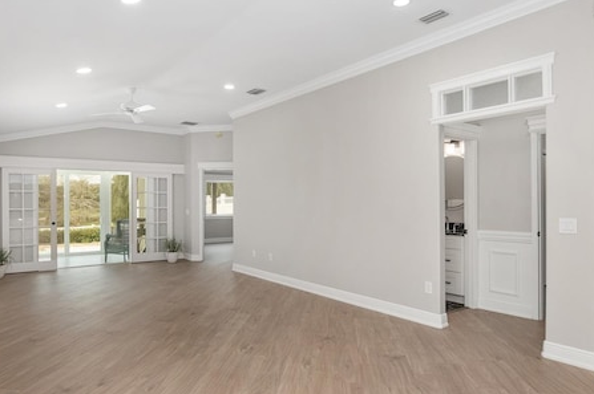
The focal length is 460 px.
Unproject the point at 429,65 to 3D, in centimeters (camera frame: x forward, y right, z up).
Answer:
(495, 139, 139)

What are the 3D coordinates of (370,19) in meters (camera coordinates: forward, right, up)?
(4.34, 0.67, 1.66)

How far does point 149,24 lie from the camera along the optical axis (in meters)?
3.85

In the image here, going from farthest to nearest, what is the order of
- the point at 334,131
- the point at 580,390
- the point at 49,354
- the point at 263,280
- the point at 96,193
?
the point at 96,193 → the point at 263,280 → the point at 334,131 → the point at 49,354 → the point at 580,390

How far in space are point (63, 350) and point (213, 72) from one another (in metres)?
3.64

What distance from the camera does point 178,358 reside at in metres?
3.85

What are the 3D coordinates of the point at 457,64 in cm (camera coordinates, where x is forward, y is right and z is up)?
(468, 159, 132)

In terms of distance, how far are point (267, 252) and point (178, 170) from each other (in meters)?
3.85

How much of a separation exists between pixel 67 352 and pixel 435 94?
14.3ft

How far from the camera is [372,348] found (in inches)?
165

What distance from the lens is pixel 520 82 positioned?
13.9ft

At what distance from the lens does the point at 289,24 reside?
437 centimetres

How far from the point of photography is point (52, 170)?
885 cm

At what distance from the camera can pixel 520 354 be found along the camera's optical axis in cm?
403

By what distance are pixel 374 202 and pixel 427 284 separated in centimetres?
116

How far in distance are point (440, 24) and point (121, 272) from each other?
6.90 metres

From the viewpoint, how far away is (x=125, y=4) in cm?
335

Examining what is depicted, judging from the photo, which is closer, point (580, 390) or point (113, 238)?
point (580, 390)

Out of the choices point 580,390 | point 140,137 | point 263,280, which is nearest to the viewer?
point 580,390

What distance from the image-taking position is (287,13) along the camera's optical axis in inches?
162

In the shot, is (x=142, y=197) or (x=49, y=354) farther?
(x=142, y=197)

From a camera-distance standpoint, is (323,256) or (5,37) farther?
(323,256)

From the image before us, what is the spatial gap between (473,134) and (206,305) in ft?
12.9
